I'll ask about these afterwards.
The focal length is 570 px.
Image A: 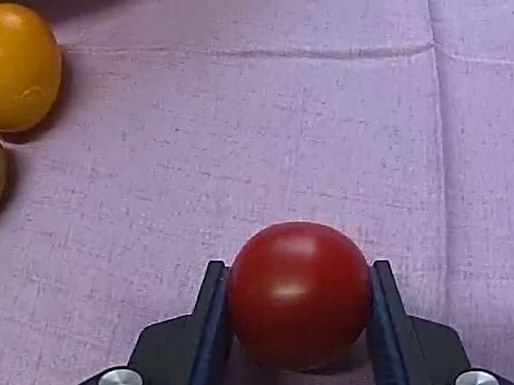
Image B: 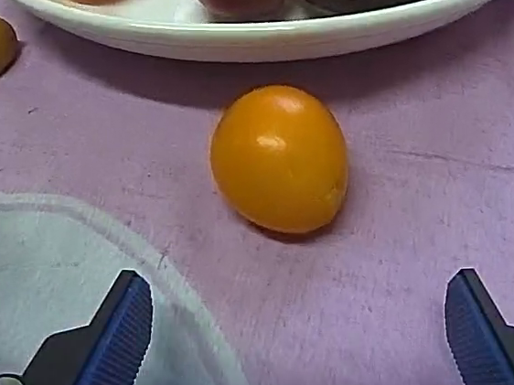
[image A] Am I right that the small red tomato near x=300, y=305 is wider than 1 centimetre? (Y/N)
Y

